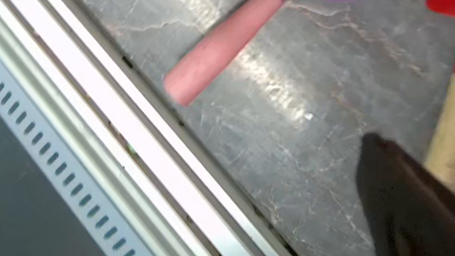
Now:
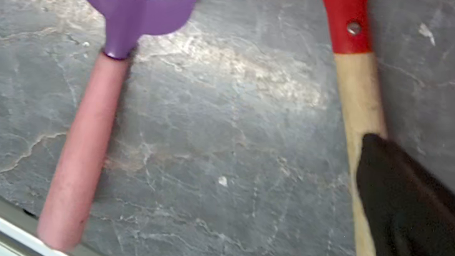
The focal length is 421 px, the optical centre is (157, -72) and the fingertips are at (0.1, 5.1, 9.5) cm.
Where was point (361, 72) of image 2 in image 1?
out of view
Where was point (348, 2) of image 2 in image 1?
out of view
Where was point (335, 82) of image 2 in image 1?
[439, 92]
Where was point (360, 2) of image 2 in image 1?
out of view
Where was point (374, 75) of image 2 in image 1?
out of view
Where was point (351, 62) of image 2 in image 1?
out of view
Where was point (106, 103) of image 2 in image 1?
[257, 23]
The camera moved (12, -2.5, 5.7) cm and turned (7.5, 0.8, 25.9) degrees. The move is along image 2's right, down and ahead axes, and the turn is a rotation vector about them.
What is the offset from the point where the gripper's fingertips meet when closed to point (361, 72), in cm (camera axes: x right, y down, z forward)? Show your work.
In image 1: out of view, so can't triangulate
Estimated depth: about 18.1 cm
Right of the camera: about 8.8 cm
Down from the camera: about 5.8 cm
From the fingertips = (right, down, depth) - fingertips = (8.8, 5.8, 18.1) - (0.1, 5.1, 9.5) = (8.7, 0.7, 8.6) cm
Would closing now pinch that exact spot? no
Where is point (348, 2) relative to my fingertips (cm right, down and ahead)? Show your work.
In image 1: out of view, so can't triangulate
Estimated depth: about 18.7 cm
Right of the camera: about 8.5 cm
Down from the camera: about 3.1 cm
From the fingertips = (right, down, depth) - fingertips = (8.5, 3.1, 18.7) - (0.1, 5.1, 9.5) = (8.4, -2.0, 9.2) cm
Would closing now pinch that exact spot? no
